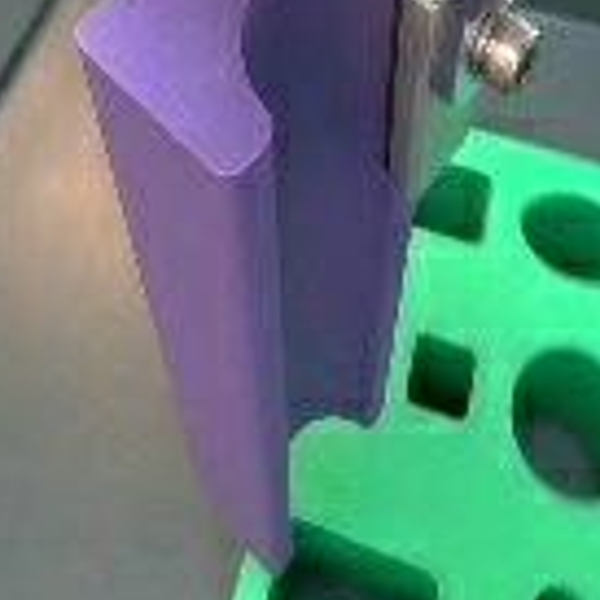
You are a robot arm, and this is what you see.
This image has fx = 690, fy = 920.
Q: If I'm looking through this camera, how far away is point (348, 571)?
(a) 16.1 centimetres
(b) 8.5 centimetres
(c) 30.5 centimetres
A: (c)
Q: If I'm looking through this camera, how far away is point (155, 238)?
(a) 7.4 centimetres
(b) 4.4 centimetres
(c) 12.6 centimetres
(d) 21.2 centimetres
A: (c)
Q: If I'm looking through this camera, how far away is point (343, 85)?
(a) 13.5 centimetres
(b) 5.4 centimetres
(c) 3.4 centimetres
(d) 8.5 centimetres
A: (a)
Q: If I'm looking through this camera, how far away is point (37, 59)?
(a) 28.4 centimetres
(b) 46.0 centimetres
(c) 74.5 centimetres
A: (b)
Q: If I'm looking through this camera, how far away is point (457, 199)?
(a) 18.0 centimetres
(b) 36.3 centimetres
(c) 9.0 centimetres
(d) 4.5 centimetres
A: (b)
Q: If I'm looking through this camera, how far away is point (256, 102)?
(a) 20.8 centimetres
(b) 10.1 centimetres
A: (b)
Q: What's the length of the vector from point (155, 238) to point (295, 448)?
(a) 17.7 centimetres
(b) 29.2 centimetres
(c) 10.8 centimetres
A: (a)
